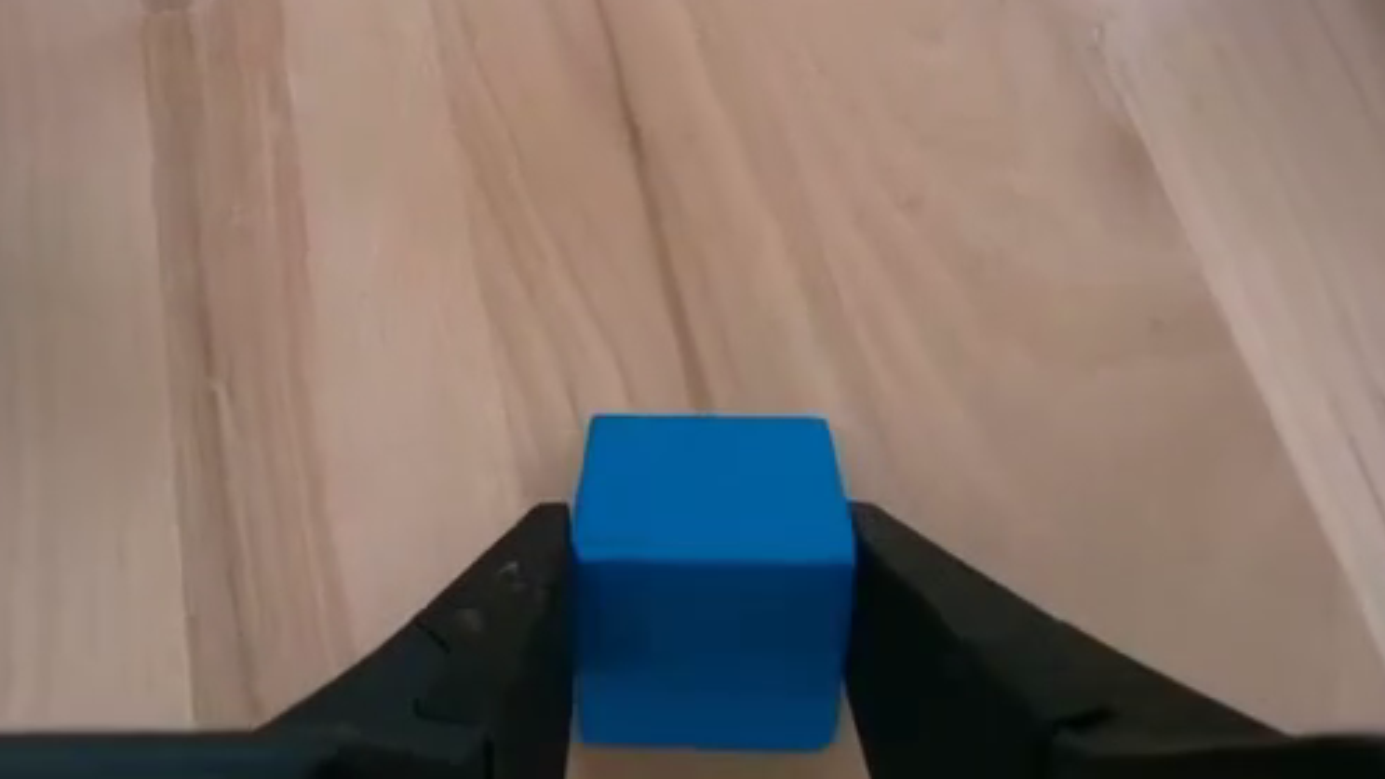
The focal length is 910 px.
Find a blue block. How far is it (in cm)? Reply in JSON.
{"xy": [710, 573], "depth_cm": 9.4}
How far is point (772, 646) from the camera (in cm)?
9.8
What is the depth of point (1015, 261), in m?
0.12
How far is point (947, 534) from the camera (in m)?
0.11
